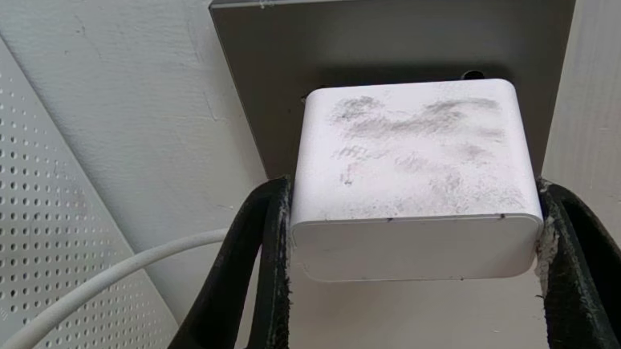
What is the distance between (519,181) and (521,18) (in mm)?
39

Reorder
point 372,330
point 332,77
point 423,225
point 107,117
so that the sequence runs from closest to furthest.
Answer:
point 423,225, point 332,77, point 107,117, point 372,330

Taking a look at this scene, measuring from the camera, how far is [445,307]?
0.226 meters

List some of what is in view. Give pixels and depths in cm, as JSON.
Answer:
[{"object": "small white cube adapter", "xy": [415, 180], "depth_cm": 11.8}, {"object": "dark grey wall socket", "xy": [391, 27], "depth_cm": 12.9}]

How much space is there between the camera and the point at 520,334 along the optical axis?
23.2cm

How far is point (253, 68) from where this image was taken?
144 millimetres

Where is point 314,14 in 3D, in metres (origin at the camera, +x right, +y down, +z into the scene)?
(0.002, -0.038, 0.130)

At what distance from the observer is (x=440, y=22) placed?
125 mm

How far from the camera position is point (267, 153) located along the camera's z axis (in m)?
0.166

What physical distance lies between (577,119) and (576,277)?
0.233 ft

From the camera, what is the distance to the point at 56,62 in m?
0.164

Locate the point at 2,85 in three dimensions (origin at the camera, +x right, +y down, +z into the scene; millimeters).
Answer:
(-84, -24, 157)

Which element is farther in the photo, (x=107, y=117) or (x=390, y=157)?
(x=107, y=117)

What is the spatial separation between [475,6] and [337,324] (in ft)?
0.569

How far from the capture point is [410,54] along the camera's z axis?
133 mm

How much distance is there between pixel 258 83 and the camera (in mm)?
147

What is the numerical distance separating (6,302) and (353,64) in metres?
0.117

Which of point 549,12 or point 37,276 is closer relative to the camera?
point 549,12
